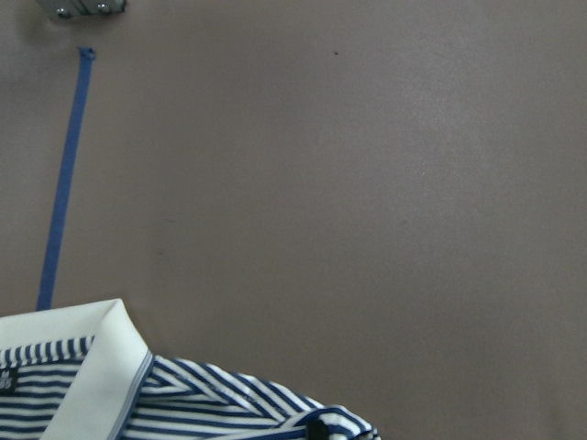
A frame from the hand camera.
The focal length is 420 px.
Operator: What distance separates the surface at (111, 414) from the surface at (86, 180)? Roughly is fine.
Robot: About 15 cm.
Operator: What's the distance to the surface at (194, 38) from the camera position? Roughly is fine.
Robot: About 31 cm.
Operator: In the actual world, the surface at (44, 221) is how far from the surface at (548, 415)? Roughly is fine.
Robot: About 32 cm.
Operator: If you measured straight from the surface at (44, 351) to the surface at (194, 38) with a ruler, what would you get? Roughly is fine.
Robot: About 23 cm.
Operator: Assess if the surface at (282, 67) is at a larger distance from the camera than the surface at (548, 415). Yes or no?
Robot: Yes.
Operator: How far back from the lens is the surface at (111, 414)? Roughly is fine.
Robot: About 23 cm.
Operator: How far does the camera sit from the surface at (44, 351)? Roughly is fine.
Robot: About 25 cm.
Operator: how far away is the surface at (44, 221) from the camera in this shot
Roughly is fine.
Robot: About 28 cm.
